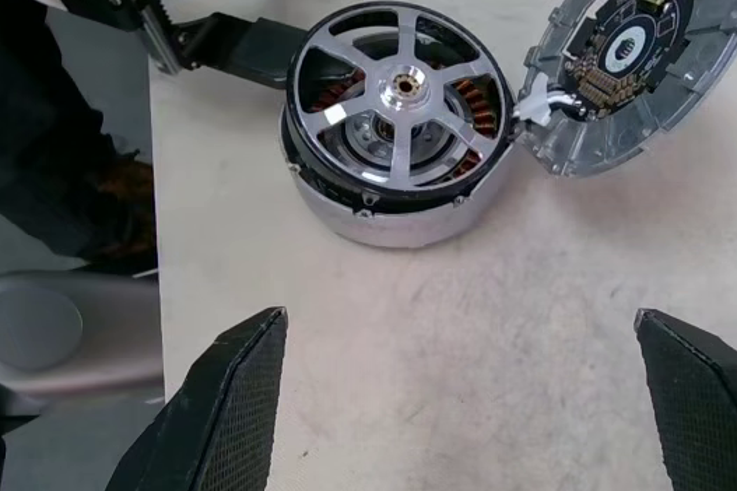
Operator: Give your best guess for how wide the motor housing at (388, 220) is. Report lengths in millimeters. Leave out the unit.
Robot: 85
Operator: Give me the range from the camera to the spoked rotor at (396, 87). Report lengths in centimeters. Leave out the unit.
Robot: 20.1
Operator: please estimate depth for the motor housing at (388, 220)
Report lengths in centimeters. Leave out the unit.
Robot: 19.8
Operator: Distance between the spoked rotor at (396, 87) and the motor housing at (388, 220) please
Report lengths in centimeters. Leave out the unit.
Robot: 4.9
